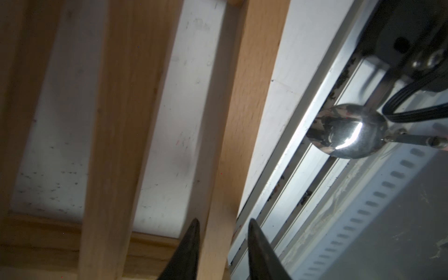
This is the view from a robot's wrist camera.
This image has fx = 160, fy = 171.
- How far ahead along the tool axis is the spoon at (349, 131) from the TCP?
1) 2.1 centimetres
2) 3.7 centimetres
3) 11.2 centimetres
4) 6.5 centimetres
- 2)
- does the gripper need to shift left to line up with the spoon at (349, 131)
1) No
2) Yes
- 1)
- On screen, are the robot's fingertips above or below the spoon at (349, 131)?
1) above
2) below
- 2)
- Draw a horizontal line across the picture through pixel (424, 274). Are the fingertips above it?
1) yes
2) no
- 1)
